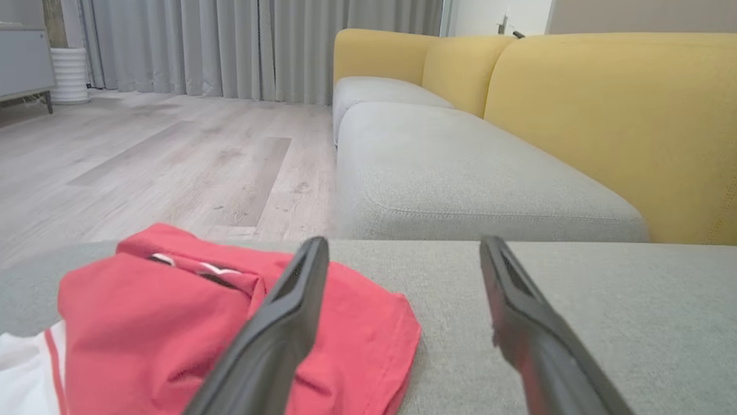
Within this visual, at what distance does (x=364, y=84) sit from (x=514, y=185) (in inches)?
65.52

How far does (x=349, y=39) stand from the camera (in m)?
2.793

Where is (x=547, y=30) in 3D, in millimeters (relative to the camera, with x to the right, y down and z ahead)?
(815, -806, 1680)

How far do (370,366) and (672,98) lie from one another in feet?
2.678

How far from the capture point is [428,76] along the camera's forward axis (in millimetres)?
2489

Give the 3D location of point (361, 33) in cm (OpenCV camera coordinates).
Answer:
(-4.8, -124.5, 277.6)

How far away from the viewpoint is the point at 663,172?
0.697m

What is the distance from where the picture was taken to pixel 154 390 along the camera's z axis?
194mm

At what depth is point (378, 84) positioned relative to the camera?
2201 mm

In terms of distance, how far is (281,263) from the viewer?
0.276 m

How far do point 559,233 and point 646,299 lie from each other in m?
0.324

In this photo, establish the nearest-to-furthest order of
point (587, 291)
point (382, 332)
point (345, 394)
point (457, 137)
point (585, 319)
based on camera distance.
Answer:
point (345, 394) → point (382, 332) → point (585, 319) → point (587, 291) → point (457, 137)

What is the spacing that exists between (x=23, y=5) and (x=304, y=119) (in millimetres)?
1845

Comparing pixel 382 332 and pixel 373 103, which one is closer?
pixel 382 332

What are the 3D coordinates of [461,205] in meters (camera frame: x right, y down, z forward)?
(0.155, -0.003, 0.623)

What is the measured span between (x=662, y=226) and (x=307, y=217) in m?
1.000

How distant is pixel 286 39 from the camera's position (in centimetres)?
331.4

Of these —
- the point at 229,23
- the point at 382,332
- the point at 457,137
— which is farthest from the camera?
the point at 229,23

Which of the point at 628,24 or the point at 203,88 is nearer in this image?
the point at 628,24

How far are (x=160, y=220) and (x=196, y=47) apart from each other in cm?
256.9

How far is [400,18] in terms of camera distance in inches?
131.04

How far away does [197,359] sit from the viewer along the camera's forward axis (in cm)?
20.6

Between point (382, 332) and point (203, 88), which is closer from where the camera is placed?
point (382, 332)
